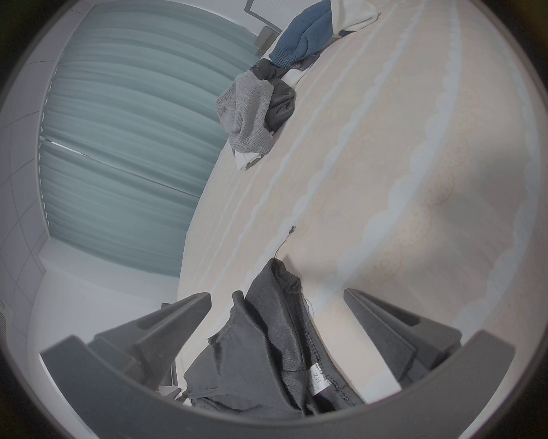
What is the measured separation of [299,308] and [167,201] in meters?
1.76

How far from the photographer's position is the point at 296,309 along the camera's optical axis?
11.0cm

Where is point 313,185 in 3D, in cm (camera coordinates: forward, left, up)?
(14.4, -4.0, 3.5)

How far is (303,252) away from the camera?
129 mm

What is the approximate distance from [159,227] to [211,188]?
1.33 m

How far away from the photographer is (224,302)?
229 millimetres

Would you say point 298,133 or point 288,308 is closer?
point 288,308

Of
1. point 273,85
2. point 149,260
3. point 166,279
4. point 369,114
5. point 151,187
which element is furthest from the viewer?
point 166,279

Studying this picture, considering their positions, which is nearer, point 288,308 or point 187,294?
point 288,308

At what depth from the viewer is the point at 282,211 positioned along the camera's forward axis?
172mm

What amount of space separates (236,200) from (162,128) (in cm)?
136.3

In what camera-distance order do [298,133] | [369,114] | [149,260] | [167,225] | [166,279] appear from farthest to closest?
[166,279] → [149,260] → [167,225] → [298,133] → [369,114]

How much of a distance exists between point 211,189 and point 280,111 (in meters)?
0.63

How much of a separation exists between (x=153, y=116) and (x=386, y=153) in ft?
5.35

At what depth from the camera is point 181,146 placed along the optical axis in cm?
114.5

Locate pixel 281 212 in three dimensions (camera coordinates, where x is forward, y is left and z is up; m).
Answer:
(0.173, -0.009, 0.008)

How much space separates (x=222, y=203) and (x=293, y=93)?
13.35 inches

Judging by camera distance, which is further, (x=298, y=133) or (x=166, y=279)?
(x=166, y=279)

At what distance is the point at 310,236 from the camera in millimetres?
129

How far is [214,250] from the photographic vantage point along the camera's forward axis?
359 mm

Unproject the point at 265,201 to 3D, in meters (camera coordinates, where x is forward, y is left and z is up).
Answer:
(0.212, 0.012, 0.027)

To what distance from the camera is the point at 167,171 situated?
1221 mm

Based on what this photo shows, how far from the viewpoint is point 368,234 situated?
88 millimetres
